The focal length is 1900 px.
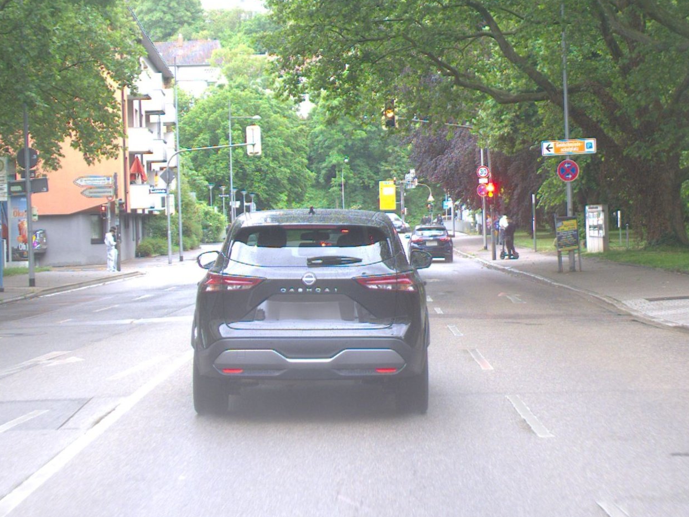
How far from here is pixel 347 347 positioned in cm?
1366

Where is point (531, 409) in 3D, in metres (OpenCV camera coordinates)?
(1.49, 1.20, 15.18)

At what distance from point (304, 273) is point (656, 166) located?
4983cm

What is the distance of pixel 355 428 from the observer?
46.0 ft

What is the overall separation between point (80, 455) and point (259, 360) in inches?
67.0

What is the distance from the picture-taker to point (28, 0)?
1982 inches

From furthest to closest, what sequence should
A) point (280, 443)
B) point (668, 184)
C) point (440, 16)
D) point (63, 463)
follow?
point (668, 184)
point (440, 16)
point (280, 443)
point (63, 463)

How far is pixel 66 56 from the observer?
167 ft

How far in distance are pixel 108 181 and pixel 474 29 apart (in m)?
20.0

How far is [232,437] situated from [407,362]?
1358 millimetres

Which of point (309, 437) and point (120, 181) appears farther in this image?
point (120, 181)

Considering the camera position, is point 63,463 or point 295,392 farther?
point 295,392

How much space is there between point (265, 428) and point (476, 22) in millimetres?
51417

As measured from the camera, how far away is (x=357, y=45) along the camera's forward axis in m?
63.5

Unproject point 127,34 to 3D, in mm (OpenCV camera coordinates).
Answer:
(-6654, -6831, 58165)

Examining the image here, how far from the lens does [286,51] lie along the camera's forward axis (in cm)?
6227

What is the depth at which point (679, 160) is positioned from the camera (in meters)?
62.2

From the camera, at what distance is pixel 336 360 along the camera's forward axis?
44.7ft

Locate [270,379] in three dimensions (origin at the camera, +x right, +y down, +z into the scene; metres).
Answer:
(-0.53, 0.87, 13.66)

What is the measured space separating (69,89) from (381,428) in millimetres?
48478

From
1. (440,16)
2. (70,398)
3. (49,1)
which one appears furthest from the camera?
(440,16)

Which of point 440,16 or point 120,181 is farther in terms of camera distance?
point 120,181

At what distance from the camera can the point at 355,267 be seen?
13687mm
